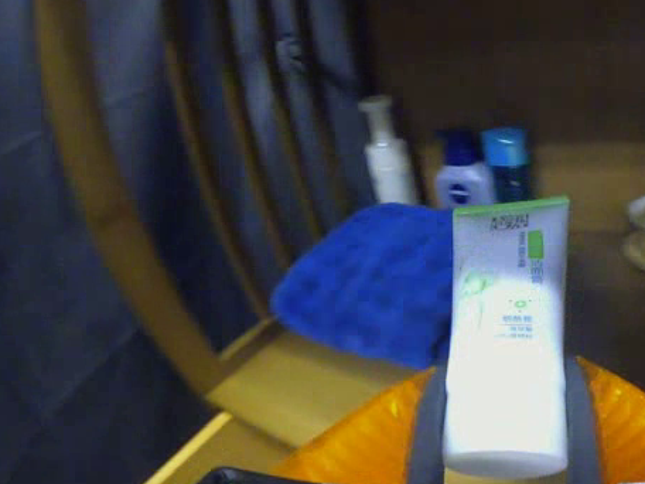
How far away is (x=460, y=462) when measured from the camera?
0.126 meters

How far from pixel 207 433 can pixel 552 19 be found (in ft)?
1.713

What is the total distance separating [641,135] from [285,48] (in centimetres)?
34.9

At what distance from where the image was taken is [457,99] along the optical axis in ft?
1.459

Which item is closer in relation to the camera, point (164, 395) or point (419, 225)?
point (419, 225)

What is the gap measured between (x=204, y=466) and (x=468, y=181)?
1.280 ft

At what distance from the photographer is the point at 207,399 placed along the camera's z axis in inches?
14.83

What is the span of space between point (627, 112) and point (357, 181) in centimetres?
29.3

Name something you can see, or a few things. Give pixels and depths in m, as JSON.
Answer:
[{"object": "blue textured cloth", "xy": [371, 285], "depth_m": 0.359}, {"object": "white pump bottle", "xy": [388, 152], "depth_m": 0.476}]

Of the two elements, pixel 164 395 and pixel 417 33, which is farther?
pixel 164 395

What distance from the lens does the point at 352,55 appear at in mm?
473

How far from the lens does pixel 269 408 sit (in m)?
0.348

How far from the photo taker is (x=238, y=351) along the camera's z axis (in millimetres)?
402

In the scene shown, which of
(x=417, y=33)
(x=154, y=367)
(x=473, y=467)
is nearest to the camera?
(x=473, y=467)

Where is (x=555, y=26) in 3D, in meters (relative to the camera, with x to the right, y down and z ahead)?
(0.196, -0.224, 0.334)

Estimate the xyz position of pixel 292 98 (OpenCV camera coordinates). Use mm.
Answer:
(-35, -150, 421)

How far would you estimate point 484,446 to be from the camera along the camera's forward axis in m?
0.120

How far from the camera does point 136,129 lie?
0.779 meters
